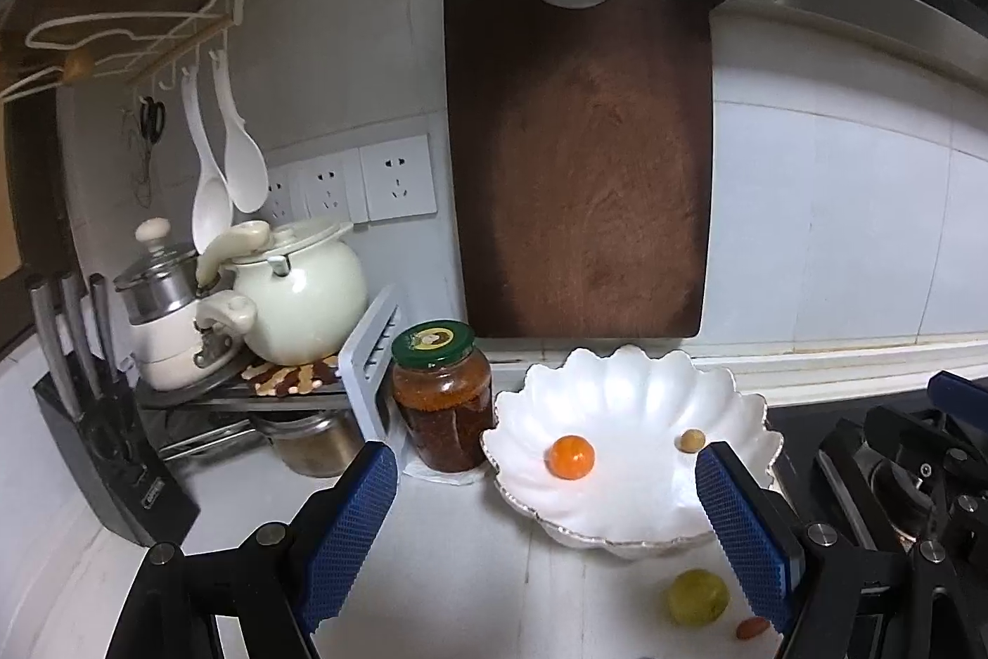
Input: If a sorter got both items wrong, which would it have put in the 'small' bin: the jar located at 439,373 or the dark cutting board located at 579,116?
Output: The dark cutting board
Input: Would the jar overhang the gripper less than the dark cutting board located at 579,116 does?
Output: Yes
